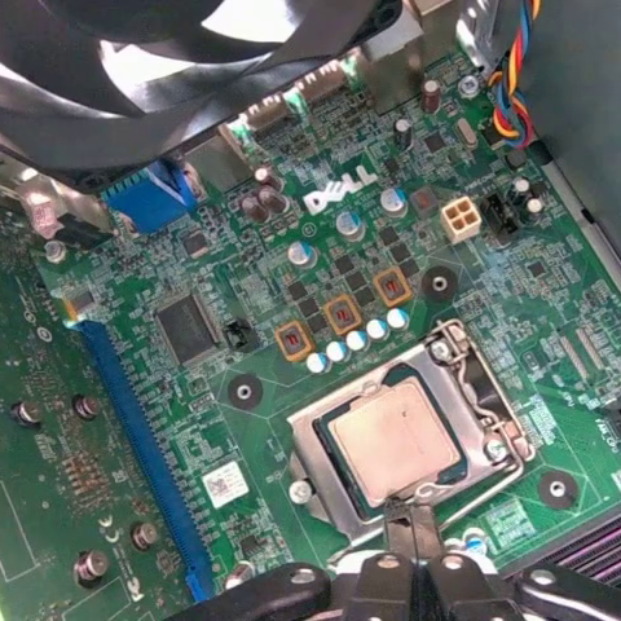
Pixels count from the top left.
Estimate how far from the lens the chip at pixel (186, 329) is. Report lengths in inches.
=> 6.9
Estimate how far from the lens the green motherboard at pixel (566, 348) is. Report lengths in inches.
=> 6.6
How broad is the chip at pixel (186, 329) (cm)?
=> 1.7
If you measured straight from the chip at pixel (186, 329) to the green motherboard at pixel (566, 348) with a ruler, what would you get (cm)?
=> 12.8
